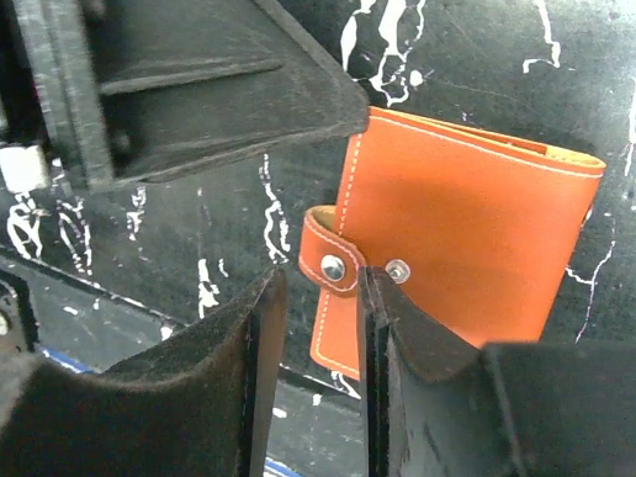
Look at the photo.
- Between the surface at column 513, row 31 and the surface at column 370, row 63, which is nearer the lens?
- It looks like the surface at column 513, row 31 is nearer.
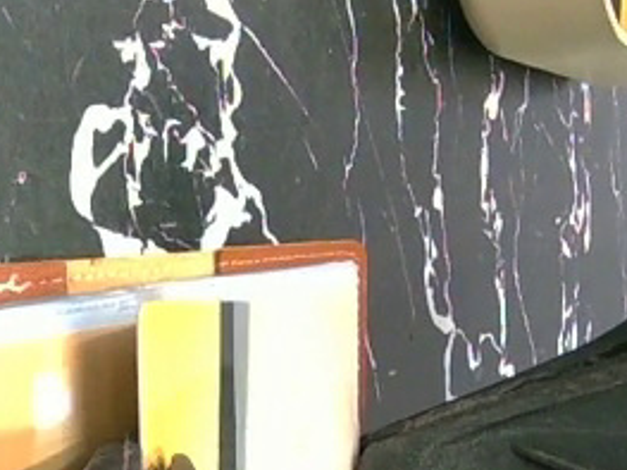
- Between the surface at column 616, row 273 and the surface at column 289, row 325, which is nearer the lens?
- It looks like the surface at column 289, row 325 is nearer.
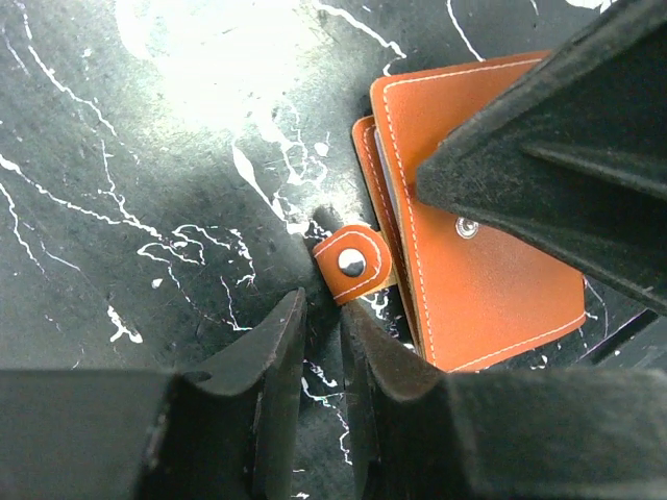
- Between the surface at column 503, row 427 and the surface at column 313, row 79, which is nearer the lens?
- It looks like the surface at column 503, row 427 is nearer.
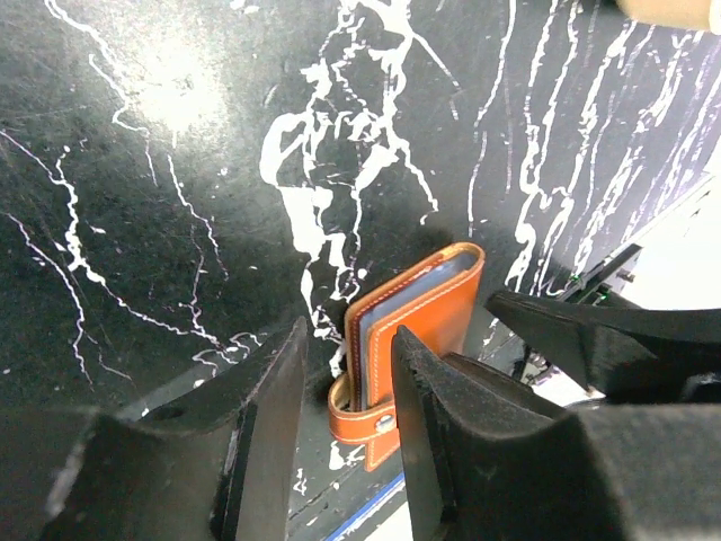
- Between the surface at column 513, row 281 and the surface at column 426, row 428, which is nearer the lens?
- It looks like the surface at column 426, row 428 is nearer.
